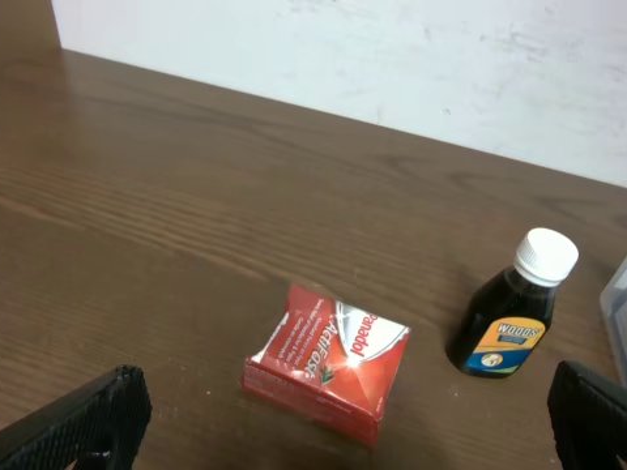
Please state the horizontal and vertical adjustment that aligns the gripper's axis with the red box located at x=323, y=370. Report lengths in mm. Shift 8 mm to the left and 103 mm down.
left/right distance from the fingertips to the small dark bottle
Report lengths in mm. 104 mm to the right, more or less.
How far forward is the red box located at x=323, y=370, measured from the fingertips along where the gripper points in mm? 113 mm along the approach axis.
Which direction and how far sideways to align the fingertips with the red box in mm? It's 8 mm to the left.
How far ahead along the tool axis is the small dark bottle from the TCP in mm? About 141 mm along the axis.
